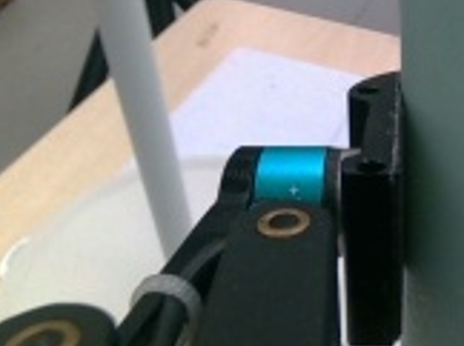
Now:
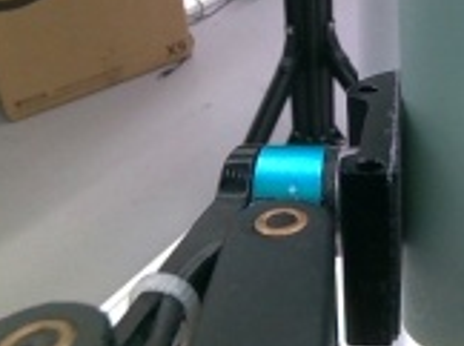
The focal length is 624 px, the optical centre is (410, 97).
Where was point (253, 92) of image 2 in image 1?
[86, 31]
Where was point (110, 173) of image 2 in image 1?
out of view
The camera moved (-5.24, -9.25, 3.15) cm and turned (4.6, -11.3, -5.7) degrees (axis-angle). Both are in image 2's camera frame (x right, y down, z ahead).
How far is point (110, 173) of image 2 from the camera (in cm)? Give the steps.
In image 1: out of view, so can't triangulate
Depth ≈ 145.4 cm
